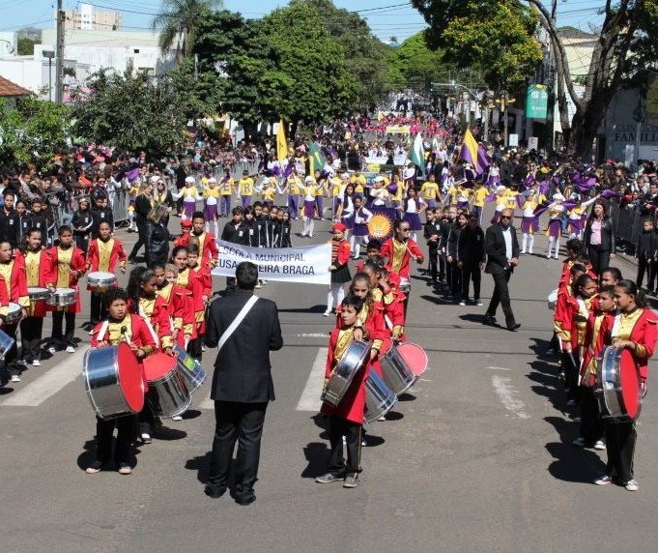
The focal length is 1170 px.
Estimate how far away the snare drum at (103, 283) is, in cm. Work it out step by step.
Edge pixels: (87, 282), (117, 282)
Physical size ~ 38.0 cm
Size in the image = 117 - 87 = 30 px
Distance from the camera = focal length * physical size / size in the image = 1170 * 38.0 / 30 = 1482.0 cm
